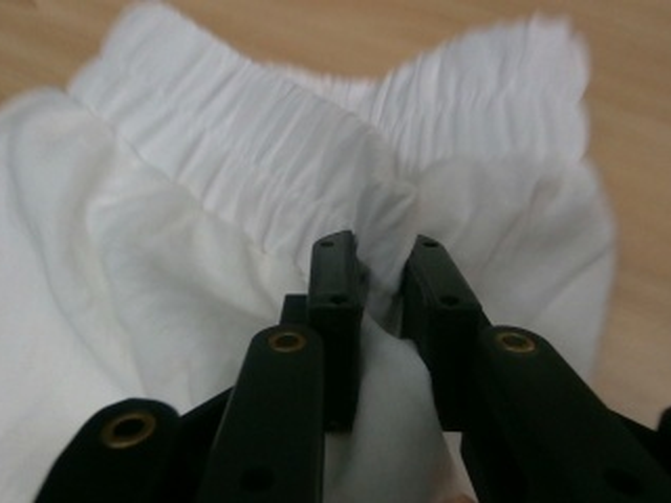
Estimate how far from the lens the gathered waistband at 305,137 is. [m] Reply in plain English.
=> Approximately 0.166 metres.
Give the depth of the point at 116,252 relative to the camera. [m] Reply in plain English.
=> Depth: 0.150 metres.
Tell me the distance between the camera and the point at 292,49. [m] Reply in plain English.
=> The point at 292,49 sits about 0.189 metres away.
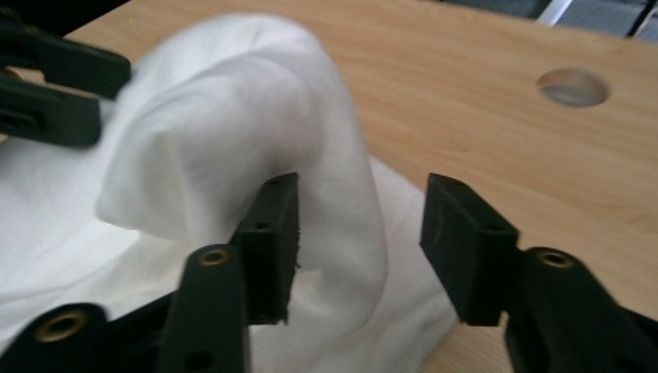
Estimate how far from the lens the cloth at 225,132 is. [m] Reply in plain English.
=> Approximately 0.094 metres.
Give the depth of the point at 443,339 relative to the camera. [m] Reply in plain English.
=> Depth: 0.168 metres.
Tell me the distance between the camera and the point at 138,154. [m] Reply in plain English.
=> The point at 138,154 sits about 0.093 metres away.
